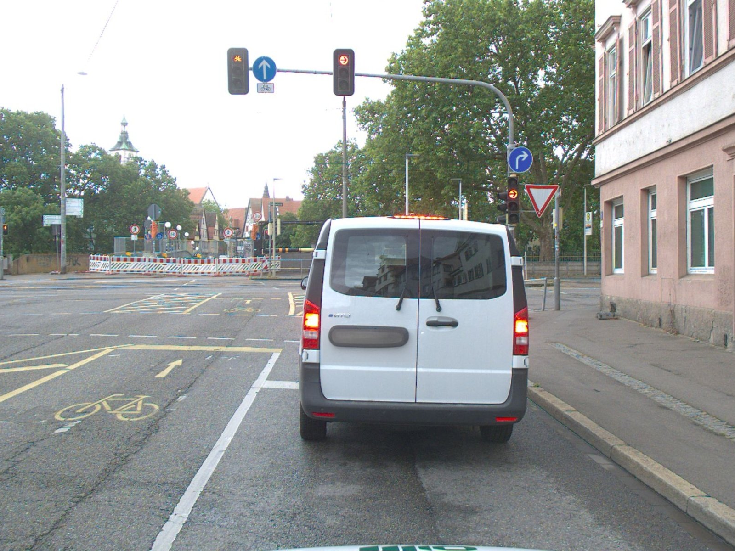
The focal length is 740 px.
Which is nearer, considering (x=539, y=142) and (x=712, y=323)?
(x=712, y=323)

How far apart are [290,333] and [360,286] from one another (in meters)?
9.30

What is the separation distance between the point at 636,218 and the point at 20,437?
13.9 meters

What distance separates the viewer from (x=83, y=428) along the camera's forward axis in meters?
6.86

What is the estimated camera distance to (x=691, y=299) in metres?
13.7

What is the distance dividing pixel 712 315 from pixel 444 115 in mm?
30700

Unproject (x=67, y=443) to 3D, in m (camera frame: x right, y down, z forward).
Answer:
(-2.56, 1.36, 6.37)

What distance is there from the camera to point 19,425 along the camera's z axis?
6916 mm

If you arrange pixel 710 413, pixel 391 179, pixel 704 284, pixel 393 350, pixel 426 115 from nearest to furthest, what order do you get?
1. pixel 393 350
2. pixel 710 413
3. pixel 704 284
4. pixel 426 115
5. pixel 391 179

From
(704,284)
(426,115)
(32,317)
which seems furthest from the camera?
(426,115)

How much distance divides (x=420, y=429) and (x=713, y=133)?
9.27 meters

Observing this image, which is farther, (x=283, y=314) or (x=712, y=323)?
(x=283, y=314)

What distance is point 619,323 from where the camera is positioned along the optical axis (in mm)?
16496

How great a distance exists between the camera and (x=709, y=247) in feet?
43.7

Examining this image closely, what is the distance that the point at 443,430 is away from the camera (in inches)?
268

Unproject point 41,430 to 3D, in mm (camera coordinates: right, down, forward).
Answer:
(-2962, 1339, 6783)

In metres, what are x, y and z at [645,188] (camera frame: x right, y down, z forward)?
(6.16, -1.82, 16.31)

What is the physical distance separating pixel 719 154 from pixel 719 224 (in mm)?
1114

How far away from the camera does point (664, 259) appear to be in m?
15.1

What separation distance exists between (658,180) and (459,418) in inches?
453

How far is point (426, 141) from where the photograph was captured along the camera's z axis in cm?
4203

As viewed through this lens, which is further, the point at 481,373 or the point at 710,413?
the point at 710,413

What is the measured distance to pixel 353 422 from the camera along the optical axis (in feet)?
18.5
